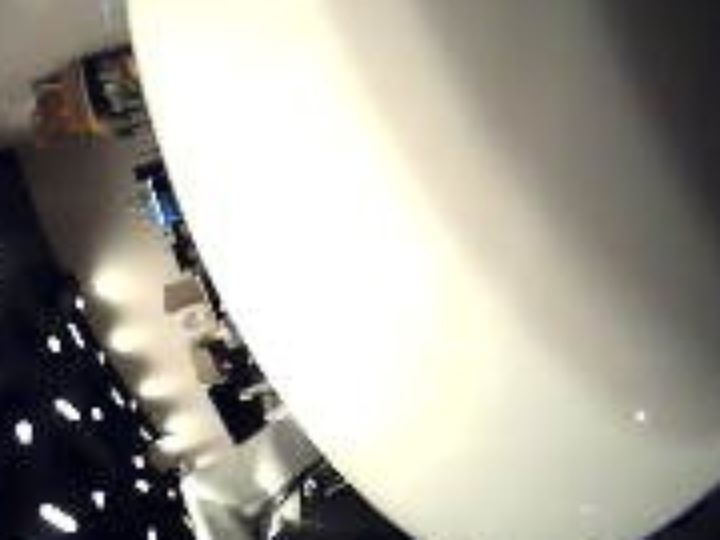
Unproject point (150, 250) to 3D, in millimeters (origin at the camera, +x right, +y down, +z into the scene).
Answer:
(-3971, -313, 4865)

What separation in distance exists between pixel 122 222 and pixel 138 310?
71.74 inches

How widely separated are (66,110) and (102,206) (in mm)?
4116

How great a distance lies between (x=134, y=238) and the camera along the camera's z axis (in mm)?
4647

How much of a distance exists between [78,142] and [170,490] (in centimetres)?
766.8

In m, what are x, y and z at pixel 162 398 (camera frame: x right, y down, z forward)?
(-4.243, 3.031, 5.589)

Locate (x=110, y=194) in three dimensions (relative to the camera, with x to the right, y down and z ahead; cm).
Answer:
(-452.2, -133.4, 419.2)

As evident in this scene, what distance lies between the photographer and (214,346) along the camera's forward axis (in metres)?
5.680

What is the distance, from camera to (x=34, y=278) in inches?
123.27

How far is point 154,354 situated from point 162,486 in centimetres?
310.8

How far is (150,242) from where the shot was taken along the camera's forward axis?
4830mm

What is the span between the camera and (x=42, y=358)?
9.438 feet

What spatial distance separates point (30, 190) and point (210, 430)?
6384 mm

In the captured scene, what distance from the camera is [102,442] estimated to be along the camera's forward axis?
364.0cm

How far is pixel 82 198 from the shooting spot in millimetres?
3903

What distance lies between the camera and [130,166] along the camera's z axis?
427.9 cm

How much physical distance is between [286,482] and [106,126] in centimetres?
227.8

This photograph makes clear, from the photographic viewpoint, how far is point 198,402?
5940mm
